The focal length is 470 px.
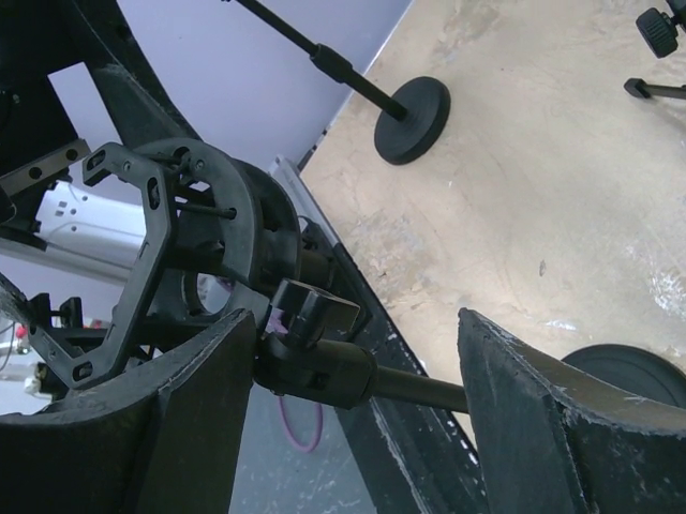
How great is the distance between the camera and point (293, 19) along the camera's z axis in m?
0.67

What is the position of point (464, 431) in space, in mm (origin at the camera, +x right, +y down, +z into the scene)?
(100, 143, 375)

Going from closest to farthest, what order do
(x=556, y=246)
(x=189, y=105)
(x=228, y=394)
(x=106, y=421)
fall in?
(x=106, y=421)
(x=228, y=394)
(x=556, y=246)
(x=189, y=105)

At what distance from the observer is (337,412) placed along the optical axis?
488mm

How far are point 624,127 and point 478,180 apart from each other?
13.3 cm

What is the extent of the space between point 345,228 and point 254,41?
309 mm

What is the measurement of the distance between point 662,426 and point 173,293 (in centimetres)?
15.4

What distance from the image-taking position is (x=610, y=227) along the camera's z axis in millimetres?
335

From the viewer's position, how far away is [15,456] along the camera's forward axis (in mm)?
51

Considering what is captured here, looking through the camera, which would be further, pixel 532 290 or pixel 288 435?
pixel 288 435

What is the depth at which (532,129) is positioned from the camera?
41.9 centimetres

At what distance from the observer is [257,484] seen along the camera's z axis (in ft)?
1.80

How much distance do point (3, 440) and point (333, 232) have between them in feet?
1.86

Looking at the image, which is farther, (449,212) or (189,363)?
(449,212)

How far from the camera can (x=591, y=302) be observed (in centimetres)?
33.0

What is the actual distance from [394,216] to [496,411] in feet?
1.40

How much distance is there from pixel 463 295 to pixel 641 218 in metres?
0.16

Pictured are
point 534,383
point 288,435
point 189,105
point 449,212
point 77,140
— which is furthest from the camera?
point 189,105

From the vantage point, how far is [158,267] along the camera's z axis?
5.68 inches

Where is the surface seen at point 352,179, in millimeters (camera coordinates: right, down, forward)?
(12, -103, 620)

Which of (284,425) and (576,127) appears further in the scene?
(284,425)

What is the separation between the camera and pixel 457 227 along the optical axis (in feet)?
1.48

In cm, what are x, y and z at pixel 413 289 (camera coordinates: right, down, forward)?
(7.1, 3.3, 47.1)
